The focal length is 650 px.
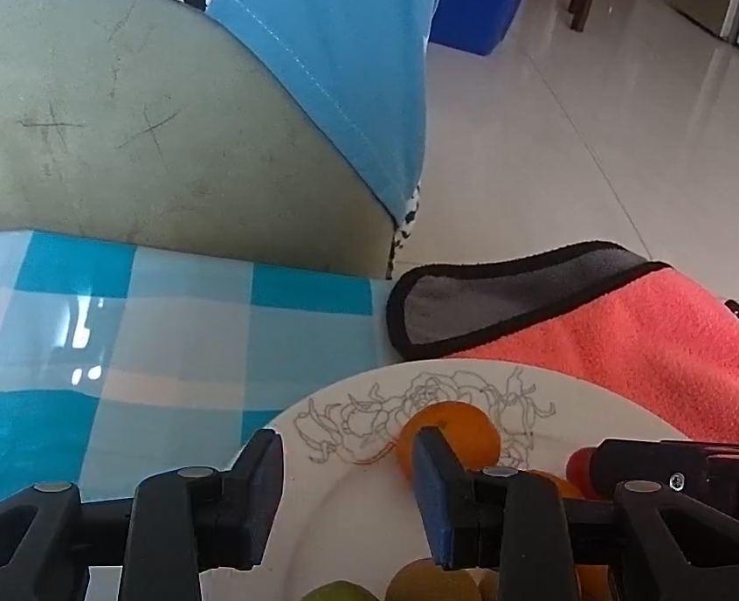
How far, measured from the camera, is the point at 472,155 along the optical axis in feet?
3.82

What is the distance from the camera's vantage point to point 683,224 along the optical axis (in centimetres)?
111.8

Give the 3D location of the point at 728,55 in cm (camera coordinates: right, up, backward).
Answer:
(154.7, 103.8, -234.8)

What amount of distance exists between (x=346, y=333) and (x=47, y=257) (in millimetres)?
146

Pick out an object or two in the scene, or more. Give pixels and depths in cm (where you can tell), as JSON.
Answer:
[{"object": "worktop", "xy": [19, 331], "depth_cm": 25.3}, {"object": "orange", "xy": [452, 436]}]

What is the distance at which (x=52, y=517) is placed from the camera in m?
0.08

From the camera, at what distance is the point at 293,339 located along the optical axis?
0.28 metres

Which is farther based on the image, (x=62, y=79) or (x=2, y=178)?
(x=2, y=178)

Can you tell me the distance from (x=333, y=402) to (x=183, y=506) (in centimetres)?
14.1

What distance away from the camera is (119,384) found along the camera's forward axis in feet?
0.79

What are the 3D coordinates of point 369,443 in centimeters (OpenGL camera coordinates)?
(0.0, -5.0, -22.5)

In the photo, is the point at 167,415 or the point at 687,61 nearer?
the point at 167,415

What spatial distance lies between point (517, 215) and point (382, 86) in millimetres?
799

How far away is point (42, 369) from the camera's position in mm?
239

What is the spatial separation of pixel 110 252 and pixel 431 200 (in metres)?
0.78

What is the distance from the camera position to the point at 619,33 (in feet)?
7.04

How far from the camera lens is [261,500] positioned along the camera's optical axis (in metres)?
0.11

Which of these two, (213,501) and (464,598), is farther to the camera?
(464,598)
